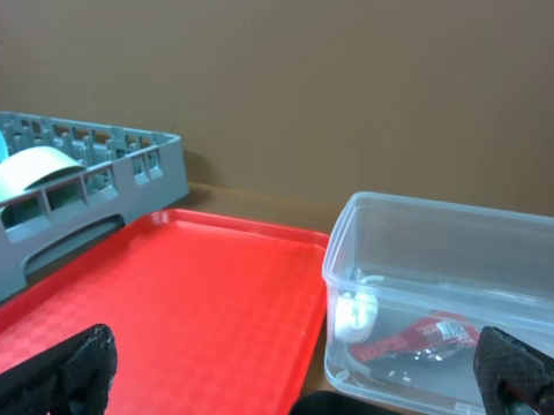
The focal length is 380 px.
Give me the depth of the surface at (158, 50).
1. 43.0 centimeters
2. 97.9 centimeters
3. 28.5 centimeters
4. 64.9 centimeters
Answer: 4
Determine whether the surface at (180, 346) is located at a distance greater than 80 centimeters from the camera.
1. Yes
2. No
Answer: 2
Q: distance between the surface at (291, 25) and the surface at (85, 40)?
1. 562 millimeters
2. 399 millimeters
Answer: 2
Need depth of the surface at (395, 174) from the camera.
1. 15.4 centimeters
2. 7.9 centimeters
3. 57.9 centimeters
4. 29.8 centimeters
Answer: 3
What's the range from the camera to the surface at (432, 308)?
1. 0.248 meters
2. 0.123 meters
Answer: 1
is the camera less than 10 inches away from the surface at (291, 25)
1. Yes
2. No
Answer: 2
